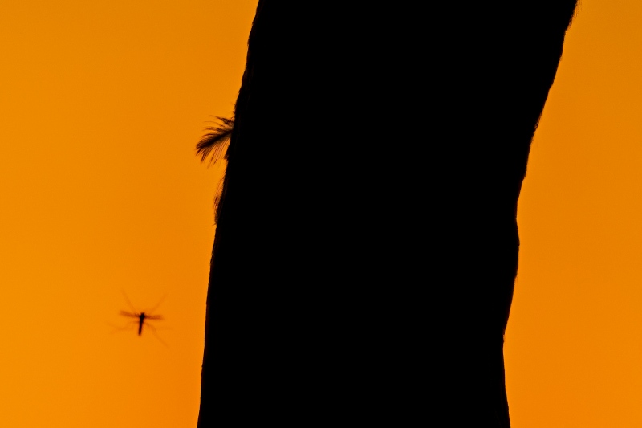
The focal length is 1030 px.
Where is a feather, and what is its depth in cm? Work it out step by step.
Location: (215, 140)
Edge pixels: (202, 161), (229, 118)
Size in the image = √((229 - 202)² + (161 - 118)²) = 51 px
Physical size ≈ 1.3 cm
Depth = focal length × physical size / size in the image = 1030 × 1.3 / 51 = 26.3 cm
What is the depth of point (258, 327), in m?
0.219
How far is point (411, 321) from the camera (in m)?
0.220
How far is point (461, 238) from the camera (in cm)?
22.3
